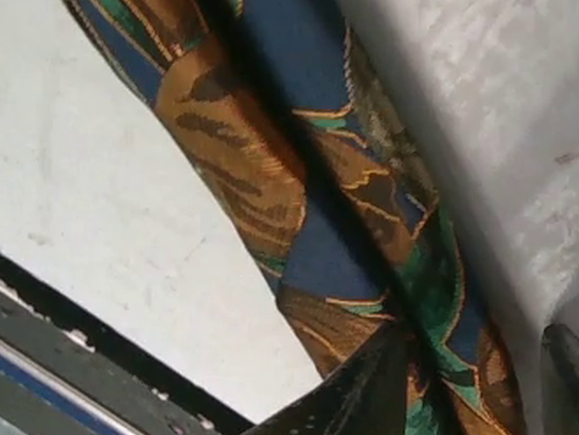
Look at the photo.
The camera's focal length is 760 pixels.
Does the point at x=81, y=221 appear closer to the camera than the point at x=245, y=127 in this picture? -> nope
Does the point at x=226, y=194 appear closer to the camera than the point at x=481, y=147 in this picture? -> nope
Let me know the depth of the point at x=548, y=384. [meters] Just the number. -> 0.122
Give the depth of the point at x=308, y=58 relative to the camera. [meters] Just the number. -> 0.118
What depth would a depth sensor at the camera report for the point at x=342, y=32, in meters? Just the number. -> 0.116
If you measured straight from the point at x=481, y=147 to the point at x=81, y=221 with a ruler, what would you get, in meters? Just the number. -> 0.123
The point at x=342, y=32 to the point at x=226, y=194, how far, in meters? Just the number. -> 0.041
